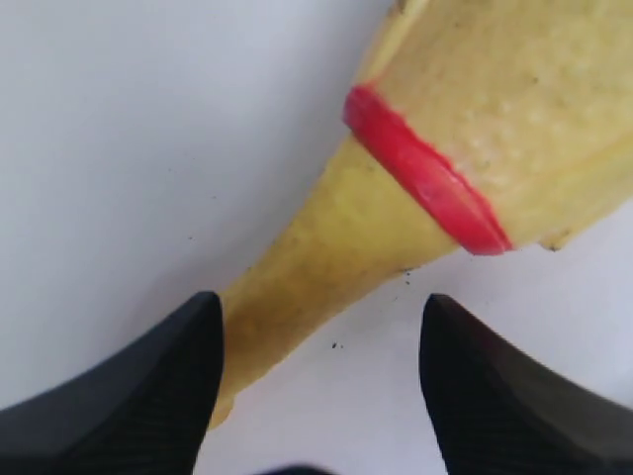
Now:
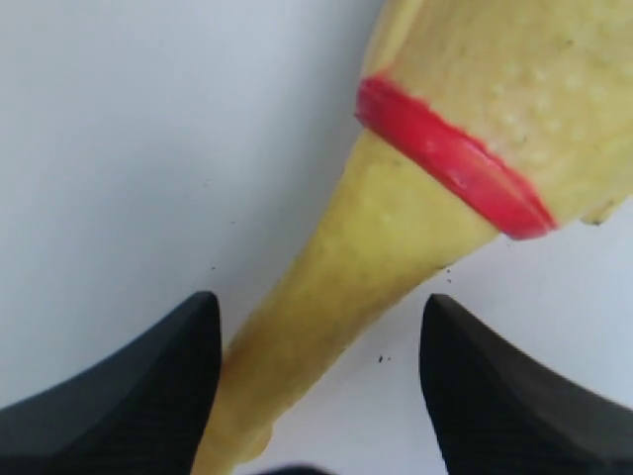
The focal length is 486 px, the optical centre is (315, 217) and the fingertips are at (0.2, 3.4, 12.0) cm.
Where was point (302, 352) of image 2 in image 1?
[263, 333]
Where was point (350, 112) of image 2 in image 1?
[337, 114]
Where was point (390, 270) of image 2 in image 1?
[355, 268]
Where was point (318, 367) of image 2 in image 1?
[280, 348]
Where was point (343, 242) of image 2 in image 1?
[315, 236]
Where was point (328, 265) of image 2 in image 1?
[299, 255]
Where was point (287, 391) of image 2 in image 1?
[244, 367]
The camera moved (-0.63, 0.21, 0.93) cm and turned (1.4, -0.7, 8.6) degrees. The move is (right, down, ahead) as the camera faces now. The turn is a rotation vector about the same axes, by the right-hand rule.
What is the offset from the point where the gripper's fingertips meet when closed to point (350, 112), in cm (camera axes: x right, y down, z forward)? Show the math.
Same point in image 1: (337, 114)
Lens distortion: small
Without the rotation = (337, 114) rotated by (-1.4, 0.7, -8.6) degrees = (328, 124)
Disparity in x = 328 - 350 = -22 px
Pixels from centre = 328 - 315 = 13 px
Depth = (focal length * move right - pixels from centre * move ahead) / disparity = (486 * (-0.63) - 13 * 0.93) / (-22) = (-306.18 - 12.09) / (-22) = -318.27 / (-22) = 14.5 cm
Right of the camera = (x - centre x) * depth / focal length = (350 - 315) * 14.5 / 486 = 1.0 cm
Down from the camera = (y - centre y) * depth / focal length = (112 - 217) * 14.5 / 486 = -3.1 cm
From the fingertips = (right, down, depth) - fingertips = (1.0, -3.1, 14.5) - (0.2, 3.4, 12.0) = (0.8, -6.5, 2.5) cm
Between the fingers? no
